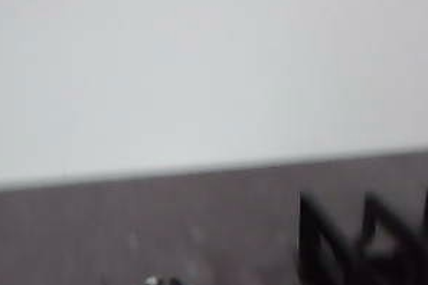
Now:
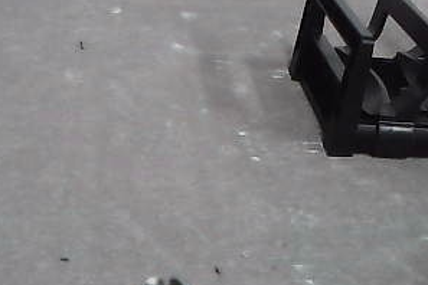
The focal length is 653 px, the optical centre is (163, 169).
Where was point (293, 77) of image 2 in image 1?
[303, 283]
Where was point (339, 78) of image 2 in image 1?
out of view
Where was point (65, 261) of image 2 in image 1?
out of view
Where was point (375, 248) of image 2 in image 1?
out of view
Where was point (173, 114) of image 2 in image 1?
out of view
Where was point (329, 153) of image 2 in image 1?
out of view
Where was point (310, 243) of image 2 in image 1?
out of view
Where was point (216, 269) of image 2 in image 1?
out of view
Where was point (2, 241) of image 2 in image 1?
out of view
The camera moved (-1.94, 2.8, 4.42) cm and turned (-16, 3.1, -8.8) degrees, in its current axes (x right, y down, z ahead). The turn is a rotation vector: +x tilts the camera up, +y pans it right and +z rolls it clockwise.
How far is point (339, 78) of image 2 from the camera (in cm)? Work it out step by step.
Same point in image 1: out of view, so can't triangulate
Depth by eye ≈ 42.1 cm
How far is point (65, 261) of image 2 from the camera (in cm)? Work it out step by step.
Same point in image 1: out of view, so can't triangulate
Depth by eye ≈ 30.8 cm
